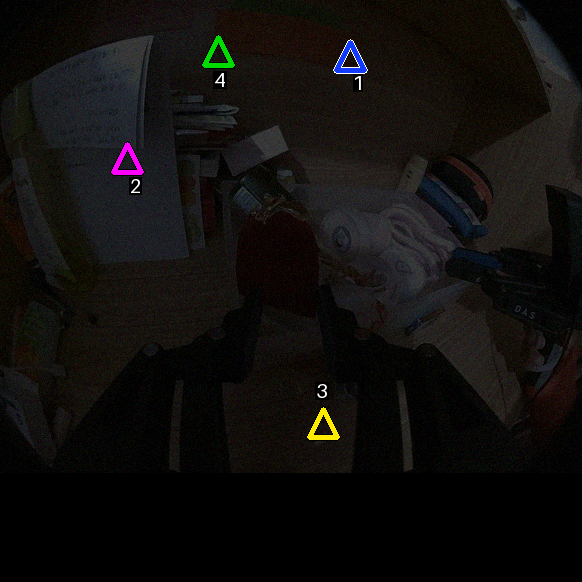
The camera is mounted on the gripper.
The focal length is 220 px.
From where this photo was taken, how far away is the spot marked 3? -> 126mm
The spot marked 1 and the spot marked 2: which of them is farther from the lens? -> the spot marked 1
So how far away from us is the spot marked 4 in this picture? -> 195mm
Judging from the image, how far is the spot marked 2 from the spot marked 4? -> 178mm
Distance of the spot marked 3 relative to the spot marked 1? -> 428mm
